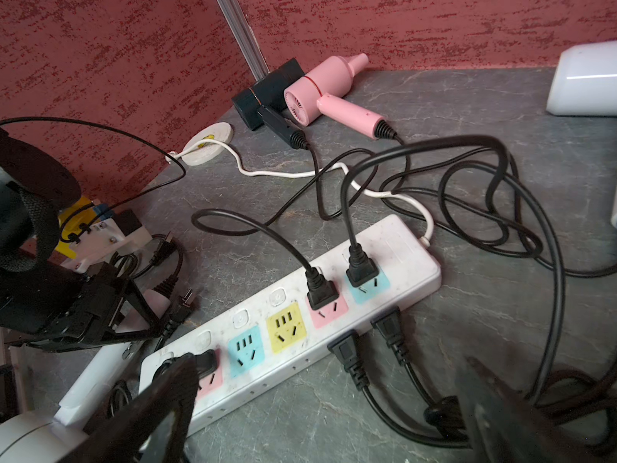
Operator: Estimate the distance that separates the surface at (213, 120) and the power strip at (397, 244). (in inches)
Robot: 25.6 in
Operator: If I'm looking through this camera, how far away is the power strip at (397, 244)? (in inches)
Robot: 9.6 in
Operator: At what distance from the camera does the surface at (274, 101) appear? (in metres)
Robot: 0.521 m
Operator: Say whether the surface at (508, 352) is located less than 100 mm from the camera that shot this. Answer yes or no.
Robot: no
